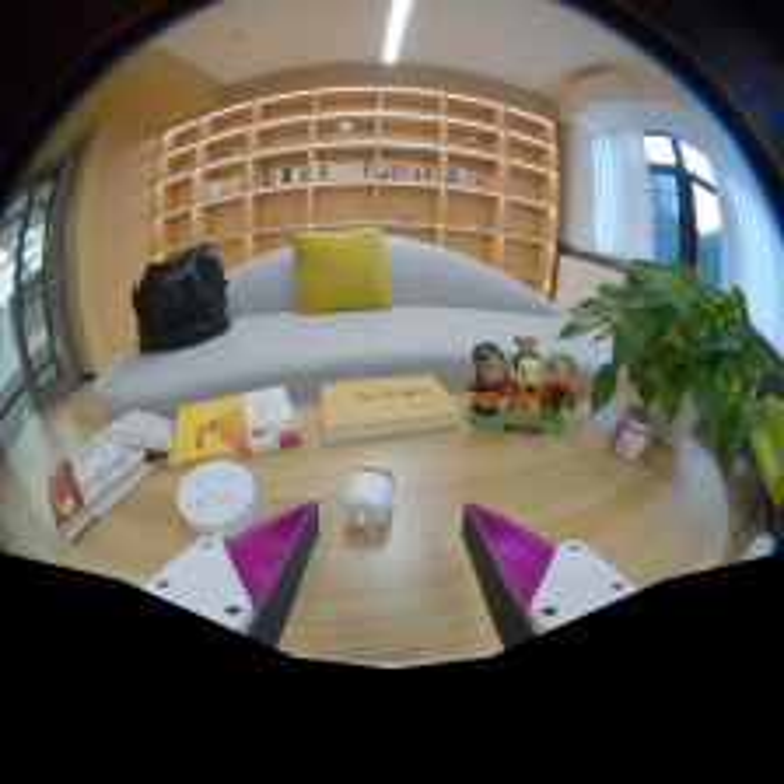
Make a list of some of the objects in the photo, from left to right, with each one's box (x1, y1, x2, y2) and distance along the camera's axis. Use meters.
1. light gray sofa: [94, 238, 609, 420]; 1.342 m
2. black leather bag: [133, 242, 231, 354]; 0.779 m
3. wooden bookshelf: [154, 84, 560, 298]; 2.283 m
4. yellow hardcover book: [168, 385, 301, 469]; 0.413 m
5. round white power strip: [178, 458, 259, 539]; 0.274 m
6. yellow pillow: [290, 228, 396, 315]; 1.164 m
7. yellow hardcover book: [322, 374, 458, 441]; 0.468 m
8. colorful cartoon figurine: [462, 343, 508, 416]; 0.434 m
9. colorful cartoon figurine: [508, 336, 546, 416]; 0.431 m
10. colorful cartoon figurine: [536, 354, 588, 413]; 0.426 m
11. small tin can: [609, 406, 654, 458]; 0.359 m

